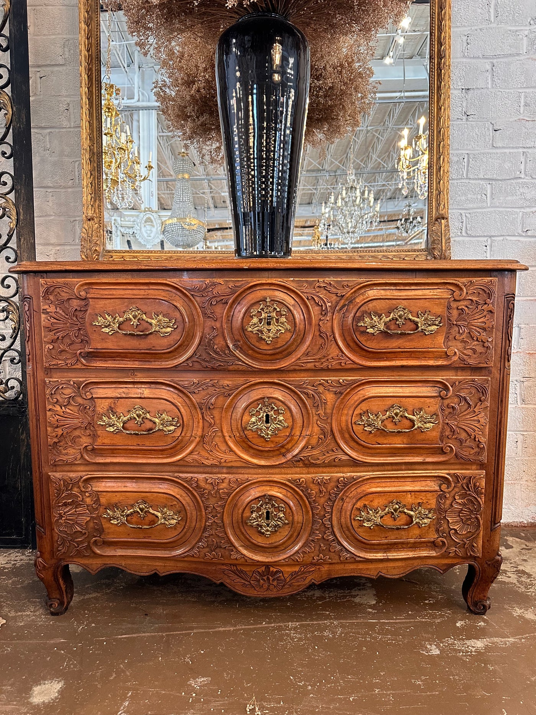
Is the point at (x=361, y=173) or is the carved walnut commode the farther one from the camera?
It would be the point at (x=361, y=173).

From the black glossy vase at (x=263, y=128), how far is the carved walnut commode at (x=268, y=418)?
I'd say 74 centimetres.

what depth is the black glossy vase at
The camera is 139 centimetres from the black glossy vase.

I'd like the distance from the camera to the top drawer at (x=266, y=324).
Roughly 133 centimetres from the viewpoint.

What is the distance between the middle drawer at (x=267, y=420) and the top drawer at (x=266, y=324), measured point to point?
approx 24 centimetres

